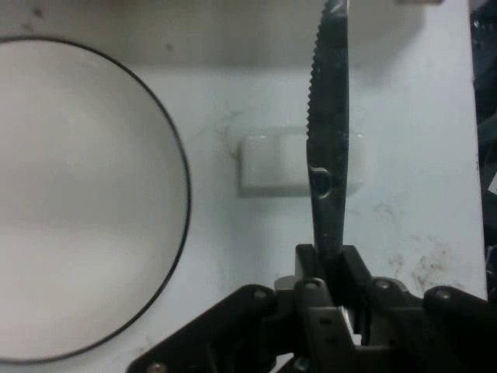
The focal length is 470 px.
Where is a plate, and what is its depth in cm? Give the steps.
Position in the image: (78, 202)
Opposite edges: (95, 51), (95, 346)
Size in pixels = 346 − 51 = 295 px
True size ≈ 16.1 cm
Depth = focal length × true size / size in pixels = 470 × 16.1 / 295 = 25.7 cm
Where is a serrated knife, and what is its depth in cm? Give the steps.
Position in the image: (330, 148)
Opposite edges: (307, 128), (349, 128)
Size in pixels = 349 − 307 = 42 px
True size ≈ 1.4 cm
Depth = focal length × true size / size in pixels = 470 × 1.4 / 42 = 15.7 cm
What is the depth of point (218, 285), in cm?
27.0
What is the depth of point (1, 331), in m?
0.260
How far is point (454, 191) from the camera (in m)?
0.277
